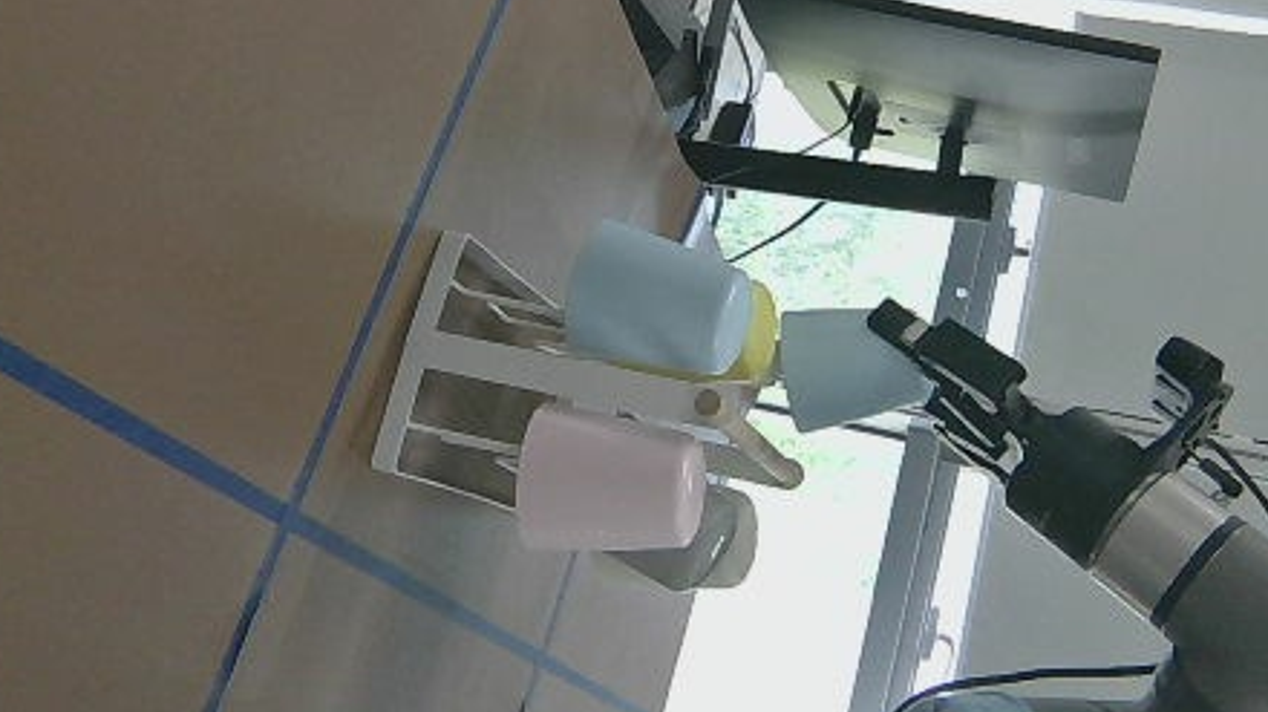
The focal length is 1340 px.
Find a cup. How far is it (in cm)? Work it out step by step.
Pixel: (606, 482)
Opposite edges: (520, 477), (704, 477)
Apparent span = 704 − 520 = 184 px
Real span ≈ 9.2 cm
Distance = focal length × real span / apparent span = 1340 × 9.2 / 184 = 67.0 cm
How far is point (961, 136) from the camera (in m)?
1.222
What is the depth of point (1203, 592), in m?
0.671
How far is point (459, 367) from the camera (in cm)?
69.7
